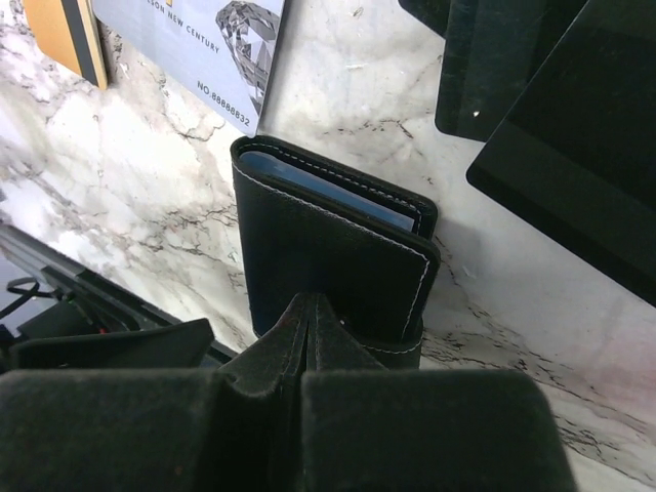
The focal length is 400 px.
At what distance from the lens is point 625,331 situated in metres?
0.101

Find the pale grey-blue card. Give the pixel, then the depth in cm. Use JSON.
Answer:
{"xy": [196, 46], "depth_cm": 13.0}

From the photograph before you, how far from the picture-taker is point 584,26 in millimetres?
73

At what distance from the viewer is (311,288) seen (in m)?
0.144

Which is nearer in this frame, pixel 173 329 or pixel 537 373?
pixel 537 373

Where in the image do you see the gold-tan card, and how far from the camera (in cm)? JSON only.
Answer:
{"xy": [65, 35], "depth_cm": 17.4}

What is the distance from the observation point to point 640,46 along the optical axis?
70 millimetres

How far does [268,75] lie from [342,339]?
0.080 m

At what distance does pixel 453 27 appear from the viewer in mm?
86

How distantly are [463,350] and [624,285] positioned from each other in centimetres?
5.8

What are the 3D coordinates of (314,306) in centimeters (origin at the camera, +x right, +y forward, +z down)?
(-0.5, 12.4, 1.8)

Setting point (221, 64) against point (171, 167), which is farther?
point (171, 167)

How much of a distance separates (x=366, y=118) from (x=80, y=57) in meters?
0.145

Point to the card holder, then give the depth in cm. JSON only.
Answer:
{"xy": [328, 247], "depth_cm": 12.7}

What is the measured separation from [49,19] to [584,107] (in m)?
0.213

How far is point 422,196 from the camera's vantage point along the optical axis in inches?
4.55

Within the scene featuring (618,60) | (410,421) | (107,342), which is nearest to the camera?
(410,421)

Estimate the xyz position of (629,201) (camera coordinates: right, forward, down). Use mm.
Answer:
(63, 83, -10)

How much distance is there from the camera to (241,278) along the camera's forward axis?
20.6 cm

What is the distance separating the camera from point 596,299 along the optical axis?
0.101m
